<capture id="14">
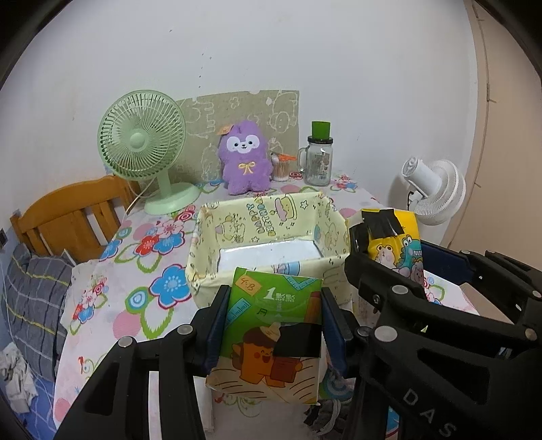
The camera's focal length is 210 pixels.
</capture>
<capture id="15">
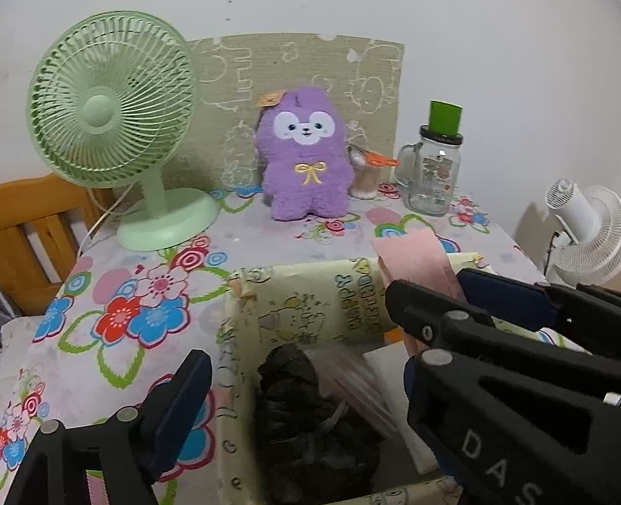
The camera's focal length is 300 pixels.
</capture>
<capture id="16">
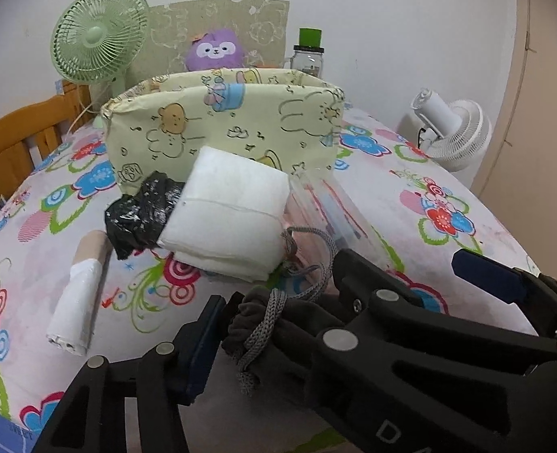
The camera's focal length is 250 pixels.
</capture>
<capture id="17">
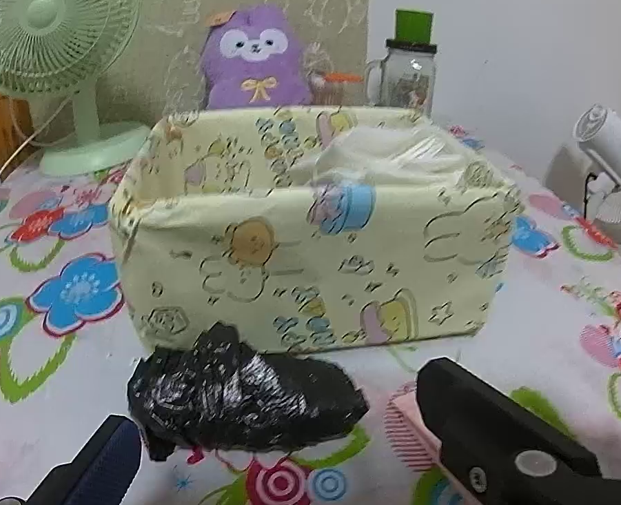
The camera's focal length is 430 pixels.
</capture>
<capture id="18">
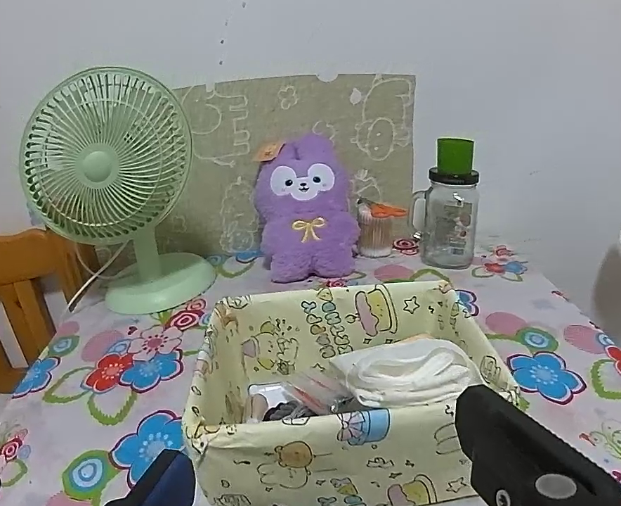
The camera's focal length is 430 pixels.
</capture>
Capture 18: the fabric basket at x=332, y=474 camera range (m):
0.228
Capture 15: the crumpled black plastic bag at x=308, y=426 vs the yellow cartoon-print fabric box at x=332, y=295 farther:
yellow cartoon-print fabric box
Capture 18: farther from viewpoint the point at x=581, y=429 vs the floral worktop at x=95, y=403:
floral worktop at x=95, y=403
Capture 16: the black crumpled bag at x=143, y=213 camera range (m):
0.154
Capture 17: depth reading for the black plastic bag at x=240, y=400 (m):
0.169
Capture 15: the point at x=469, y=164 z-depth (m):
0.581
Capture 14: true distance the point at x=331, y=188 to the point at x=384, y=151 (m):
0.364
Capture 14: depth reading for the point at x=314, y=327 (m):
0.097
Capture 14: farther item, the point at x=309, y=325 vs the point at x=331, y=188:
point at x=331, y=188
